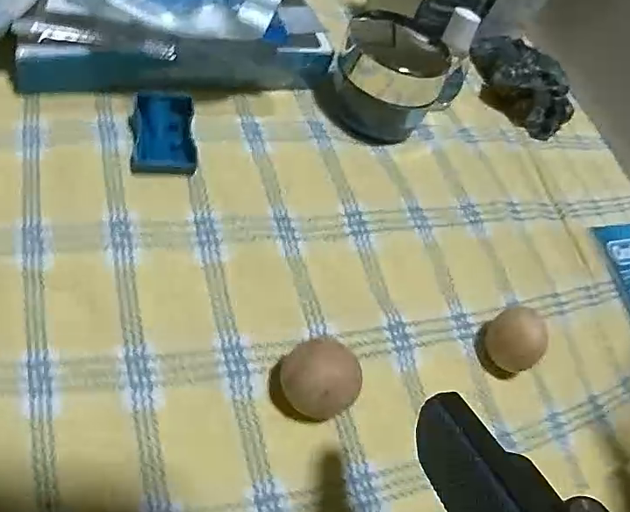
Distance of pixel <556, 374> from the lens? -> 20.2 centimetres
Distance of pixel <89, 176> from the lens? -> 17.7 centimetres
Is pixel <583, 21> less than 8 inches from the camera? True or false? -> false
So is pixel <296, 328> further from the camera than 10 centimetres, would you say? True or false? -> true
